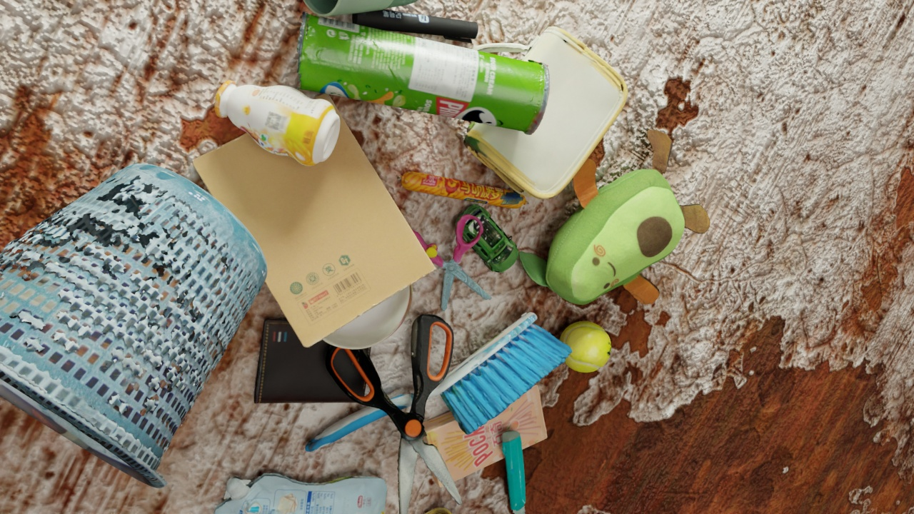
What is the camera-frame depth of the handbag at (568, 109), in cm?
71.7
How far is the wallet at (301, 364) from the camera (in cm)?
71.3
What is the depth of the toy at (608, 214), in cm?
78.8
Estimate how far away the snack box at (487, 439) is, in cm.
82.2
